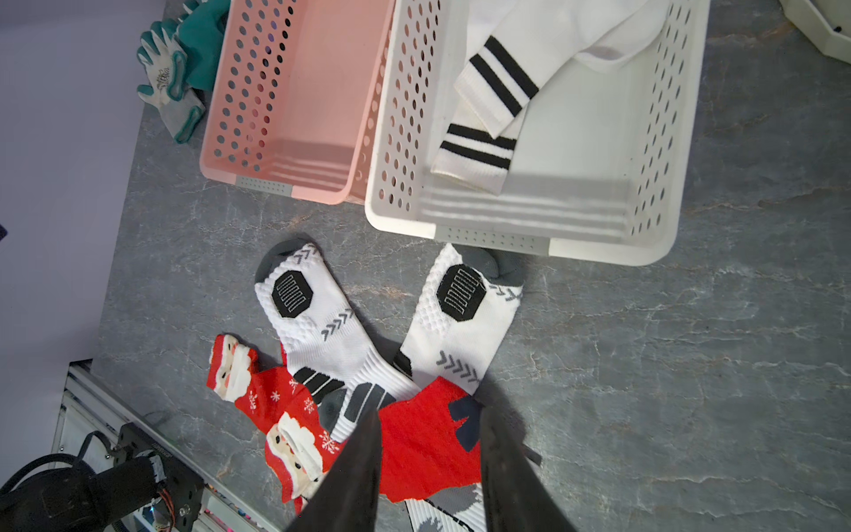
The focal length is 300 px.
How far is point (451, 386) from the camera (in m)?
0.260
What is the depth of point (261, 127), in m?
0.375
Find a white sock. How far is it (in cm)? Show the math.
Pixel: (465, 311)
Opposite edges: (418, 302), (504, 334)
Size in pixels = √((504 − 418)² + (334 − 302)²) = 92 px
Actual size ≈ 8.7 cm
Depth = focal length × actual size / size in pixels = 300 × 8.7 / 92 = 28.4 cm
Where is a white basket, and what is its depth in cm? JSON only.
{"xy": [589, 200], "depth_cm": 25.6}
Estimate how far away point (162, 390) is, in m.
0.458
